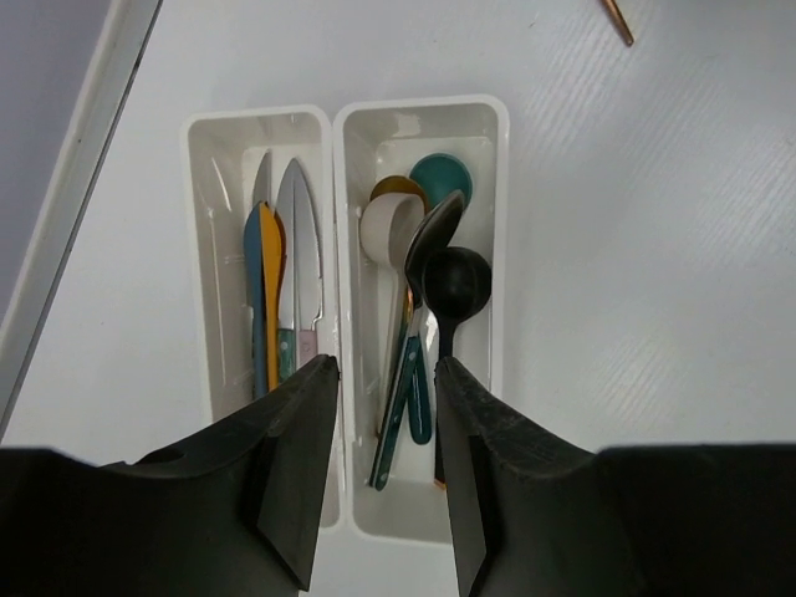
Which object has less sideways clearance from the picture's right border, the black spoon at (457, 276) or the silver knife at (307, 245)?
The black spoon
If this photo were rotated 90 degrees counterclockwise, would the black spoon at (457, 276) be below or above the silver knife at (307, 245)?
Above
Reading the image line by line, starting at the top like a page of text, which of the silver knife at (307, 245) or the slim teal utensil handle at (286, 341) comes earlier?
The silver knife
